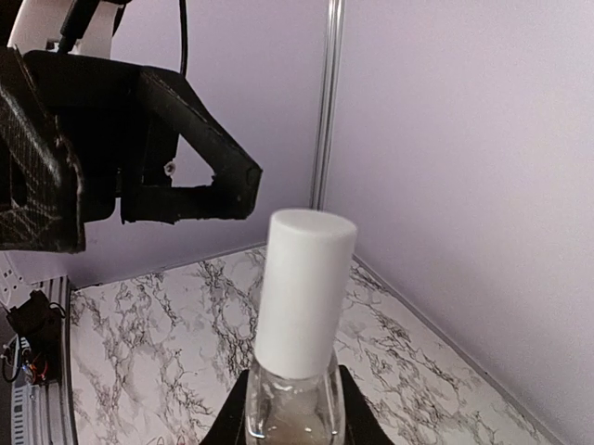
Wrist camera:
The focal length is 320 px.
### From the camera's point of view, how much farther is the spot at pixel (80,278) than the spot at pixel (49,328)? Measure in m.
0.220 metres

### From the camera's point of view, how much farther is the spot at pixel (155,252) than the spot at pixel (130,83)? Measure in m.
0.655 metres

### From the camera's point of view, how much farther is the spot at pixel (501,82) than the spot at pixel (217,189)? Measure in m.
0.325 metres

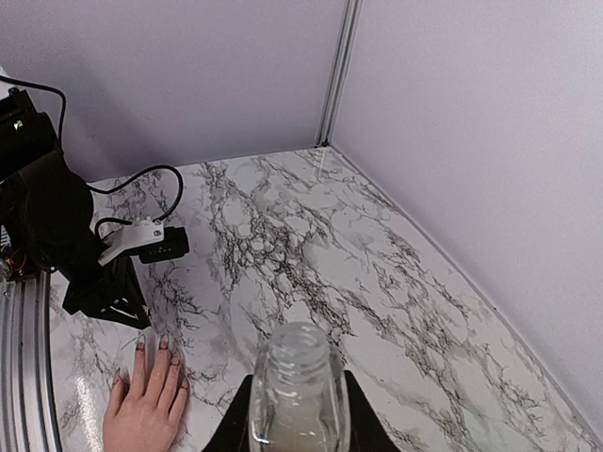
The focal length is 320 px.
### From the camera's point of view, how much farther is the spot at pixel (471,185) than the spot at pixel (490,333)? Measure in m.
0.077 metres

### From the camera's point of view, how much farther is the spot at pixel (304,291) than the spot at pixel (136,346)? Measure in m.
0.121 metres

### From the camera's point of view, how much farther is the spot at pixel (95,28) than the spot at pixel (68,173)? Measure in m.
0.269 metres

